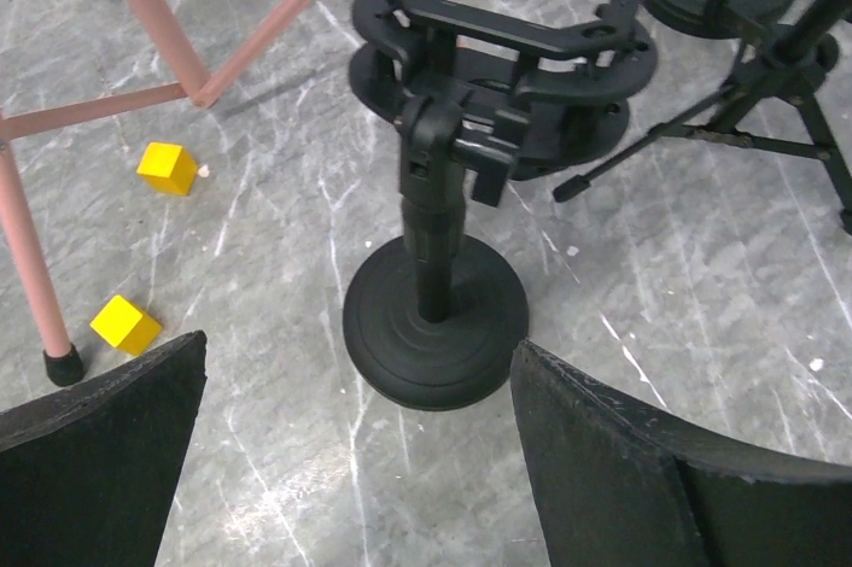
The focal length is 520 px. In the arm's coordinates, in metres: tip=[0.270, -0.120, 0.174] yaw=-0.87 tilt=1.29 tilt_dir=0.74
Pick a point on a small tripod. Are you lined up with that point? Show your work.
Small tripod: at (791, 65)
Where the gripper would land if lowered vertically: (397, 426)
Error right in the image ≈ 0.197 m
Error up in the image ≈ 0.154 m
Image right, in the arm's axes = (cos(yaw), sin(yaw)) = (cos(-0.87), sin(-0.87)) = (0.645, -0.764)
Image up, in the arm's axes = (-sin(yaw), cos(yaw)) = (0.764, 0.645)
Move = error right × image right + error up × image up = 0.197 × (0.645, -0.764) + 0.154 × (0.764, 0.645) = (0.245, -0.051) m
New position = tip + move = (0.270, -0.120) + (0.245, -0.051) = (0.515, -0.171) m
Distance to move = √(0.245² + (-0.051)²) = 0.250 m
Lined up (within 0.02 m)? 0.250 ≥ 0.02, so no
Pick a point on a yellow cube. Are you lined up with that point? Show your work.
Yellow cube: at (122, 323)
Where the gripper would land if lowered vertically: (397, 426)
Error right in the image ≈ -0.164 m
Error up in the image ≈ 0.056 m
Image right, in the arm's axes = (cos(yaw), sin(yaw)) = (cos(-0.87), sin(-0.87)) = (0.645, -0.764)
Image up, in the arm's axes = (-sin(yaw), cos(yaw)) = (0.764, 0.645)
Move = error right × image right + error up × image up = -0.164 × (0.645, -0.764) + 0.056 × (0.764, 0.645) = (-0.063, 0.161) m
New position = tip + move = (0.270, -0.120) + (-0.063, 0.161) = (0.207, 0.041) m
Distance to move = √((-0.063)² + 0.161²) = 0.173 m
Lined up (within 0.02 m)? 0.173 ≥ 0.02, so no
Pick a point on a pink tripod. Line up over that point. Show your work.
Pink tripod: at (200, 86)
Where the gripper would land if lowered vertically: (397, 426)
Error right in the image ≈ -0.125 m
Error up in the image ≈ 0.209 m
Image right, in the arm's axes = (cos(yaw), sin(yaw)) = (cos(-0.87), sin(-0.87)) = (0.645, -0.764)
Image up, in the arm's axes = (-sin(yaw), cos(yaw)) = (0.764, 0.645)
Move = error right × image right + error up × image up = -0.125 × (0.645, -0.764) + 0.209 × (0.764, 0.645) = (0.079, 0.230) m
New position = tip + move = (0.270, -0.120) + (0.079, 0.230) = (0.349, 0.110) m
Distance to move = √(0.079² + 0.230²) = 0.243 m
Lined up already (within 0.02 m)? 0.243 ≥ 0.02, so no
